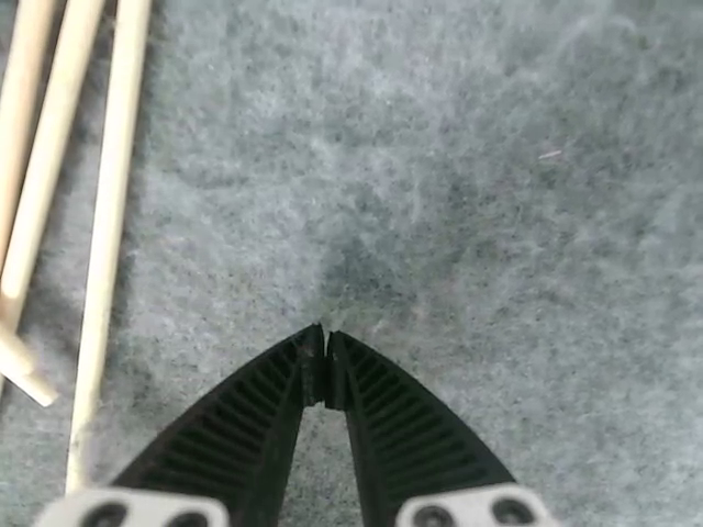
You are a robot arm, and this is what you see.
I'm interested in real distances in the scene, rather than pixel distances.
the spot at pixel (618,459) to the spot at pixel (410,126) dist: 114 millimeters
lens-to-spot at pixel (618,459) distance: 145 millimeters
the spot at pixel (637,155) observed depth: 114 millimeters
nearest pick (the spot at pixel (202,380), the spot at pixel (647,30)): The spot at pixel (647,30)
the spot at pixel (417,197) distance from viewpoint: 117 millimeters
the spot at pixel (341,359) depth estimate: 113 millimeters
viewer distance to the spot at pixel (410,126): 111 millimeters
